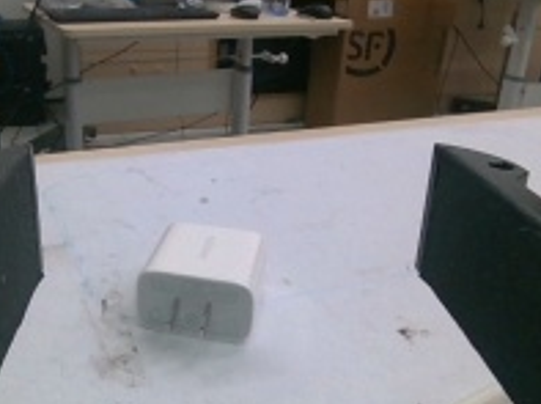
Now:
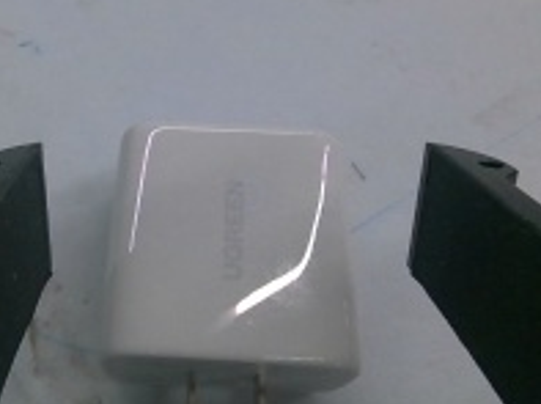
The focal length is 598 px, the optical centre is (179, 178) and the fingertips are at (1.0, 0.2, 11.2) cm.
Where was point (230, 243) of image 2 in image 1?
[204, 251]
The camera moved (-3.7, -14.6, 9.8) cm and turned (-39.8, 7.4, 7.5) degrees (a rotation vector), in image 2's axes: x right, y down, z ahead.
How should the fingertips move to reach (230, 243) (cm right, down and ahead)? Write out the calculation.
Same point in image 1: (204, 251)
Lens distortion: small
Corrected for the turn = (204, 251) rotated by (39.8, -7.4, -7.5) degrees = (100, -207)
Disparity in y = -207 - 243 = -450 px
Pixels from centre = -207 - 178 = -385 px
Depth = (focal length * move down - pixels from centre * move ahead) / disparity = (598 * (-14.6) - (-385) * 9.8) / (-450) = (-8730.8 - (-3773)) / (-450) = -4957.8 / (-450) = 11.0 cm
Right of the camera = (x - centre x) * depth / focal length = (230 - 179) * 11.0 / 598 = 0.9 cm
Down from the camera = (y - centre y) * depth / focal length = (243 - 178) * 11.0 / 598 = 1.2 cm
Offset = (right, down, depth) - fingertips = (0.9, 1.2, 11.0) - (1.0, 0.2, 11.2) = (-0.1, 1.0, -0.2) cm
Is that point where the fingertips would close? yes
